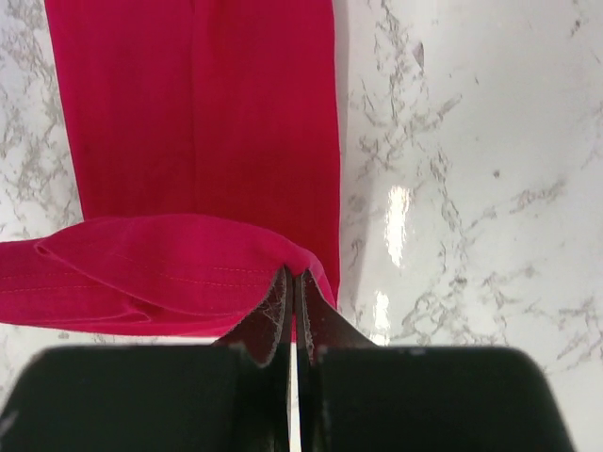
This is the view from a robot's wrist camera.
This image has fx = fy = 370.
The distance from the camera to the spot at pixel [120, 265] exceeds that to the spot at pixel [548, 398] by 12.8 centimeters.
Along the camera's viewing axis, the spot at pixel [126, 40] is 25.4 centimeters out.
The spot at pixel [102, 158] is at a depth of 27.5 centimeters.
